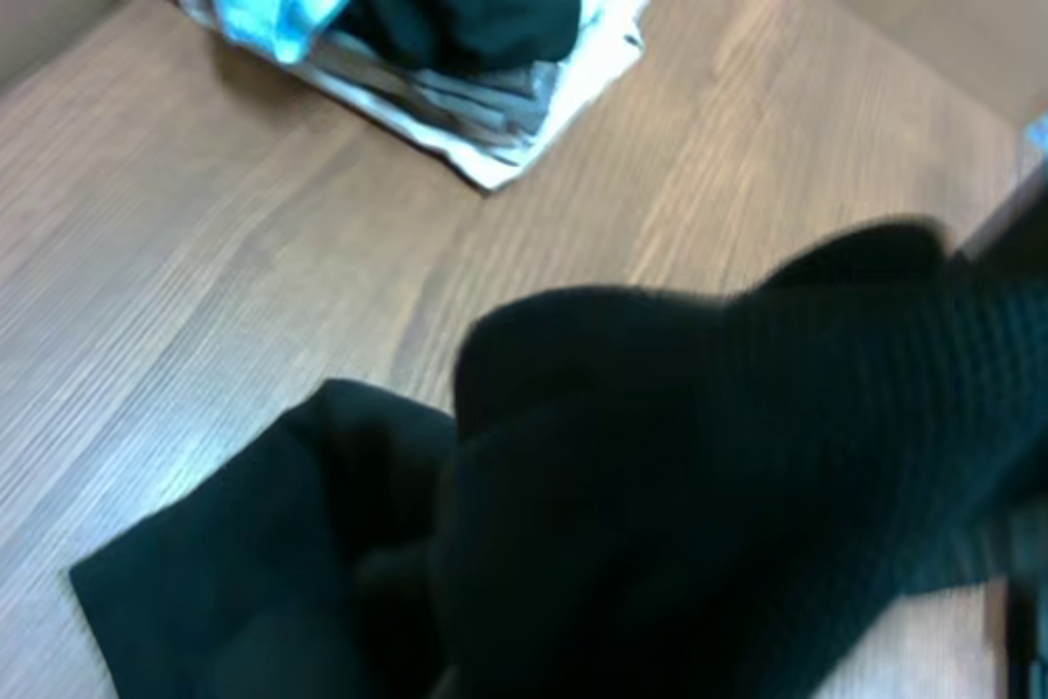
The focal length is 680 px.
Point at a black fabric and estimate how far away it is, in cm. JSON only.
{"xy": [441, 34], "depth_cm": 39.2}
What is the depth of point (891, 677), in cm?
44.2
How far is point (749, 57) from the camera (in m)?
0.668
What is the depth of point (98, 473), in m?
0.325
